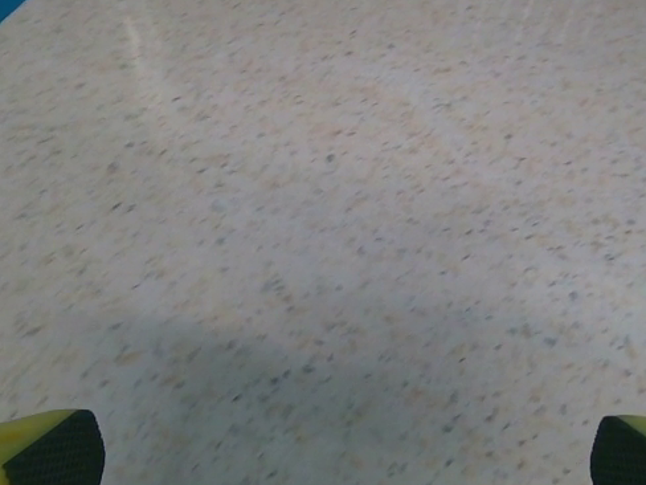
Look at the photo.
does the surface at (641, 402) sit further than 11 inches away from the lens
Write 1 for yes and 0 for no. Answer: 0
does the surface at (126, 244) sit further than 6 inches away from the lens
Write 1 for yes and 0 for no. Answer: 1
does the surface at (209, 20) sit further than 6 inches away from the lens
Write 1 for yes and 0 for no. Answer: 1
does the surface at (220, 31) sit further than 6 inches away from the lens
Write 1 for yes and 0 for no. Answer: 1
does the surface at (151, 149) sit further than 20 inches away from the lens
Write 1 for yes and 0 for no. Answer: 0
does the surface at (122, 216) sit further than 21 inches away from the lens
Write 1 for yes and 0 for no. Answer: 0
